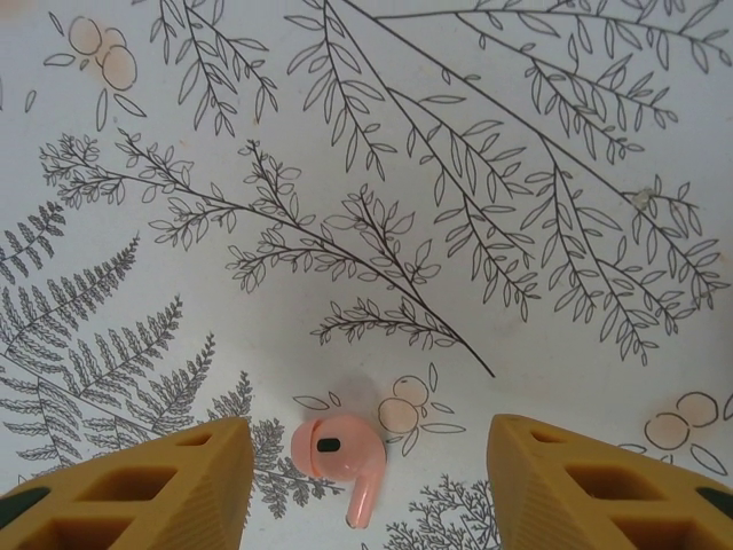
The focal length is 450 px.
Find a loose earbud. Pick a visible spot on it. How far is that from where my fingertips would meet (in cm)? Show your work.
Where the fingertips would meet: at (370, 438), depth: about 9.4 cm
Loose earbud: at (338, 453), depth: about 10.6 cm
Ahead = object depth - fingertip depth = 10.6 - 9.4 = 1.2 cm
Right of the fingertips: about -0.7 cm
Down from the fingertips: about 0.8 cm
Total distance = sqrt(ahead^2 + right^2 + down^2) = sqrt(1.2^2 + (-0.7)^2 + 0.8^2) = 1.6 cm
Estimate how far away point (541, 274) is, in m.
0.099
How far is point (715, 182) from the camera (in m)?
0.089
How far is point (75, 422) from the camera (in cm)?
12.8
